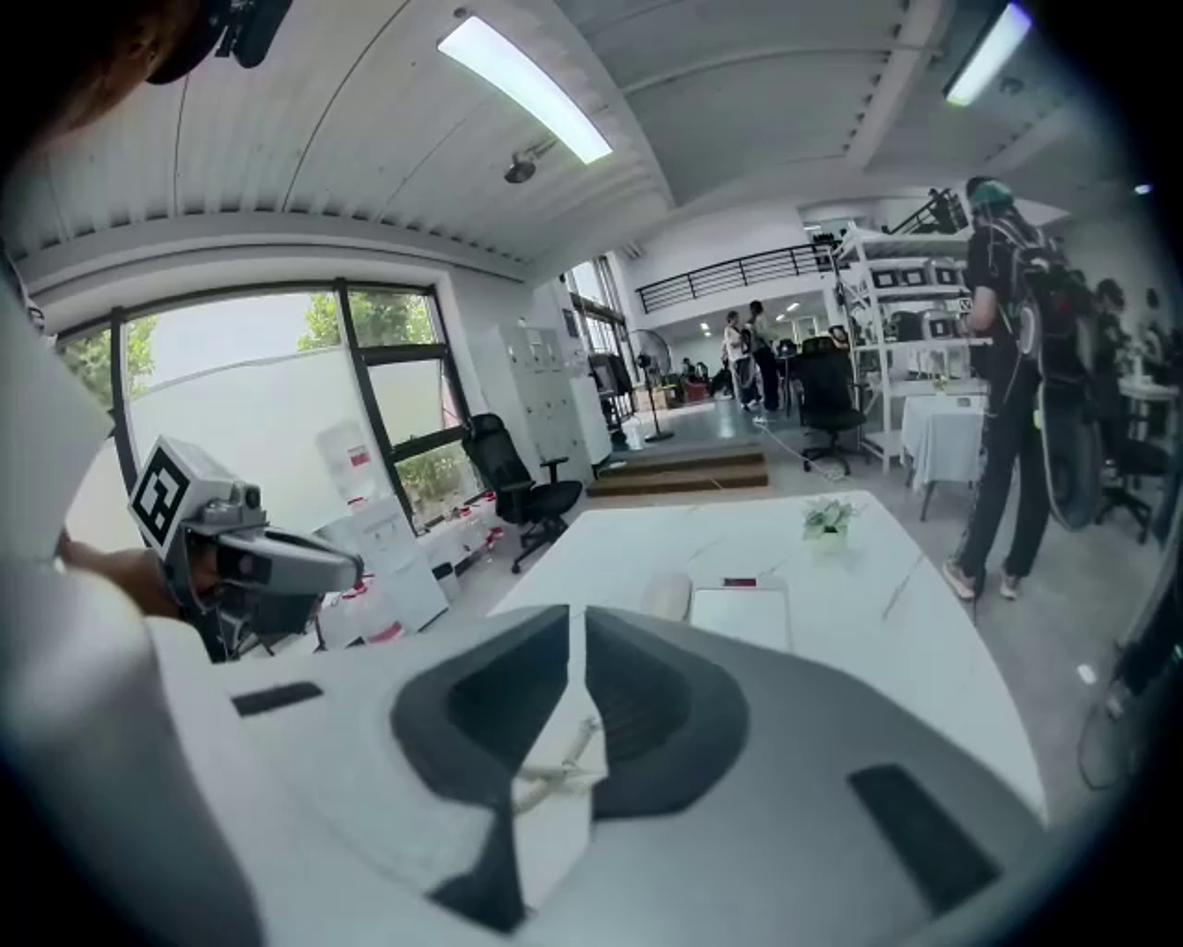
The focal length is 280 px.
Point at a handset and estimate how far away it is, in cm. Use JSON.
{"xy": [670, 596], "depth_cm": 28.7}
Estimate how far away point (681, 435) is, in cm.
356.6
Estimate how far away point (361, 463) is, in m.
1.38
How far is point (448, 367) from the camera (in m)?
2.52
